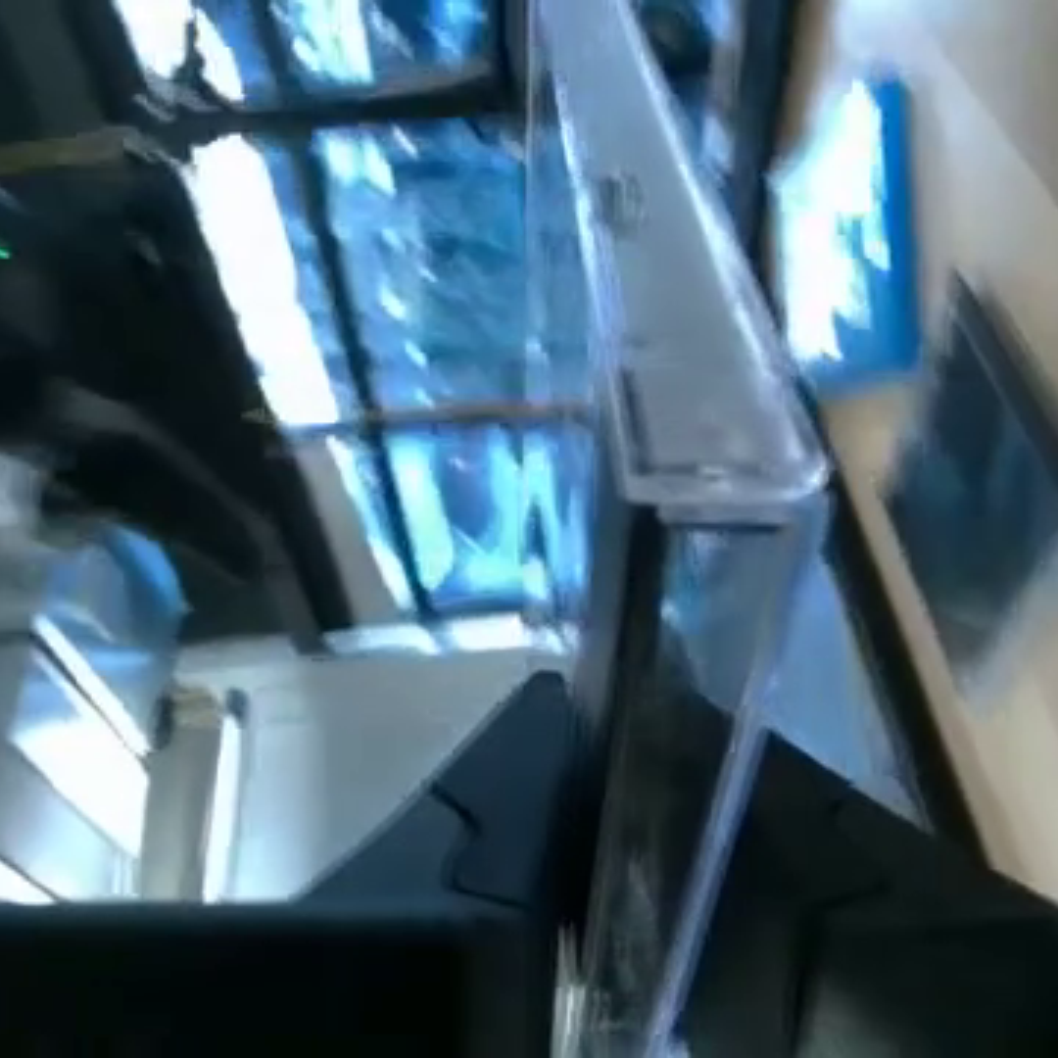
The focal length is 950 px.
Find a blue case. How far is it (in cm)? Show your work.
Location: (850, 218)
Edge pixels: (836, 92), (859, 382)
Size in pixels = √((859 − 836)² + (382 − 92)²) = 291 px
Real size ≈ 15.3 cm
Depth = focal length × real size ÷ size in pixels = 950 × 15.3 ÷ 291 = 49.9 cm
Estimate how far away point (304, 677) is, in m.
3.843
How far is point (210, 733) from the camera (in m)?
3.737
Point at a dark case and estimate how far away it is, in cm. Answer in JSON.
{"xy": [997, 483], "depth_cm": 38.0}
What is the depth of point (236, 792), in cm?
368.4
